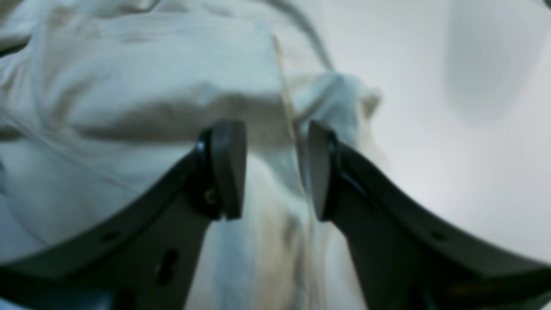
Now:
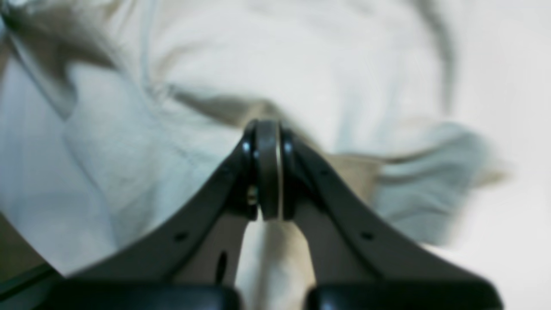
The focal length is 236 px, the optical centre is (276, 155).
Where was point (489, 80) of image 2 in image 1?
[348, 34]
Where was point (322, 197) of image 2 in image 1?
on the gripper
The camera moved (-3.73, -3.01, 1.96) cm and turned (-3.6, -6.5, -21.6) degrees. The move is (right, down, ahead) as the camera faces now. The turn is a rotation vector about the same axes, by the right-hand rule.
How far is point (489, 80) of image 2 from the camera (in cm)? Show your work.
Same point in image 1: (348, 34)
Lens distortion: small
With the camera's turn undone = (348, 34) rotated by (3.6, 6.5, 21.6) degrees = (428, 52)
Disparity in x = 428 − 489 = -61 px
Pixels from centre = 428 − 276 = 152 px
Depth = (focal length × move right − pixels from centre × move ahead) / disparity = (236 × (-3.73) − 152 × 1.96) / (-61) = (-880.28 − 297.92) / (-61) = -1178.2 / (-61) = 19.3 cm
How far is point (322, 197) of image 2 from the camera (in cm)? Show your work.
Same point in image 1: it moves with the camera, so can't triangulate
Depth by eye ≈ 7.2 cm
